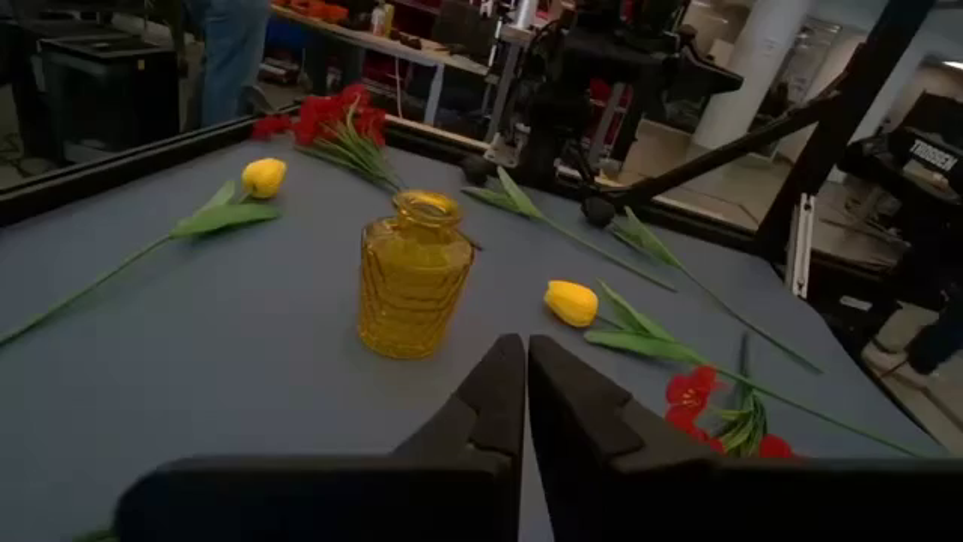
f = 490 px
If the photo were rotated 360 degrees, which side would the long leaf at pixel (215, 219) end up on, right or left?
Left

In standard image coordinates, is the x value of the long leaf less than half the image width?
Yes

